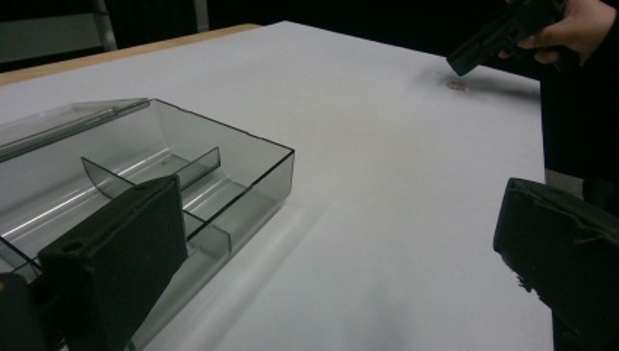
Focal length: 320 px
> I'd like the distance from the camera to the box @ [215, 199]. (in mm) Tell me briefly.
Approximately 216 mm.
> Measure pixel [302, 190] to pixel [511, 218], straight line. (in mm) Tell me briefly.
164 mm
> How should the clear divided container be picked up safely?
Gently, keeping it level
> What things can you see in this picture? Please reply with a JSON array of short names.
["clear plastic box with dividers", "white tabletop", "black gripper fingers", "hand holding a black tool", "small pinkish object"]
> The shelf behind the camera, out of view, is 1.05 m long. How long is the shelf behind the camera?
1.05 m
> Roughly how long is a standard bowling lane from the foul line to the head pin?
A standard bowling lane is about 18.3 metres (60 feet) from the foul line to the head pin.
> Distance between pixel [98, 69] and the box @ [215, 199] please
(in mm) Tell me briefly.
Just about 297 mm.
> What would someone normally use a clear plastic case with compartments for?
Sorting and storing small items
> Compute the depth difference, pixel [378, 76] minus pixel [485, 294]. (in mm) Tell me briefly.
by 275 mm
